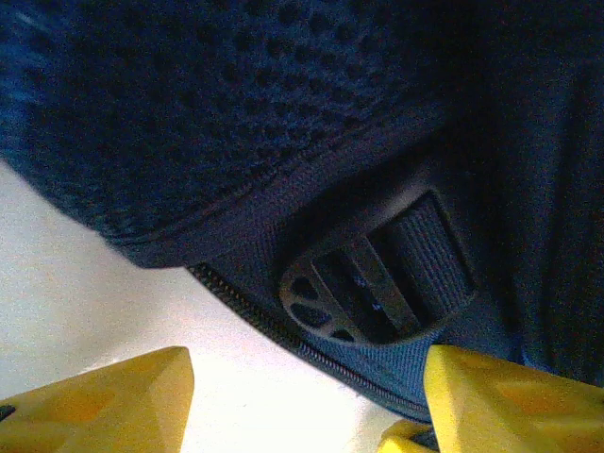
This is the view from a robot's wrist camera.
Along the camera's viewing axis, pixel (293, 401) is 15cm out.
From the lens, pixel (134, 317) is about 10cm away.
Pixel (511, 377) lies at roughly 7cm from the camera.
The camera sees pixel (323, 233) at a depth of 8cm.
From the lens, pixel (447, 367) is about 8cm away.
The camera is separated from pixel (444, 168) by 8cm.
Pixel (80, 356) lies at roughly 10cm from the camera.
